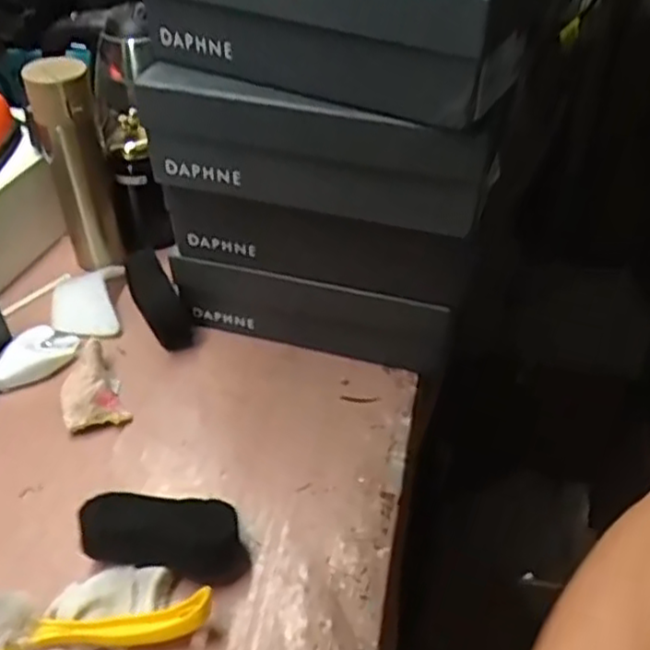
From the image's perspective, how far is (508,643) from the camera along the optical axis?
862 millimetres

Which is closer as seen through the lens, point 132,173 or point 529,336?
point 132,173

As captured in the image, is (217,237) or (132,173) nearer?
(217,237)

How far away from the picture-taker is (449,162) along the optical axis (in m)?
0.545

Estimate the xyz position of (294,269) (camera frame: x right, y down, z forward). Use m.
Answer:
(-0.030, -0.054, 0.702)

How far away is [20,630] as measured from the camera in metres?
0.496

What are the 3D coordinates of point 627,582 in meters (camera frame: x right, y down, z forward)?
(0.144, 0.123, 0.328)

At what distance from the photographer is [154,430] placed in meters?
0.686

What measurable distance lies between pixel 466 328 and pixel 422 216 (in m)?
0.503

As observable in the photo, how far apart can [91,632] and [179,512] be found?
11.1 cm

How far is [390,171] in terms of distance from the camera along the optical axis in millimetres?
567

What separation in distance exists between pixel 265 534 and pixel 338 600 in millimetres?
87

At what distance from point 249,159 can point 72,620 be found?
39.2cm

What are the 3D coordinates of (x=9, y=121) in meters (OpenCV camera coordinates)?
(-0.377, -0.243, 0.860)

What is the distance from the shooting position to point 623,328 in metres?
0.934

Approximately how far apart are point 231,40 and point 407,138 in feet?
0.520

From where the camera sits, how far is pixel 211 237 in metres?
0.695

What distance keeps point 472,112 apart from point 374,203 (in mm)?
109

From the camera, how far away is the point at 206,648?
1.725ft

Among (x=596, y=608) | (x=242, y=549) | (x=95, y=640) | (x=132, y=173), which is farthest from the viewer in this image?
(x=132, y=173)

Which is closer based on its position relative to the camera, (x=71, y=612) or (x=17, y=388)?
(x=71, y=612)

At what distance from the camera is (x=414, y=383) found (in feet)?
2.361

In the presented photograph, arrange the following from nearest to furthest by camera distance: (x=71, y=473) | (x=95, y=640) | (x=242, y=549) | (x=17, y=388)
(x=95, y=640)
(x=242, y=549)
(x=71, y=473)
(x=17, y=388)
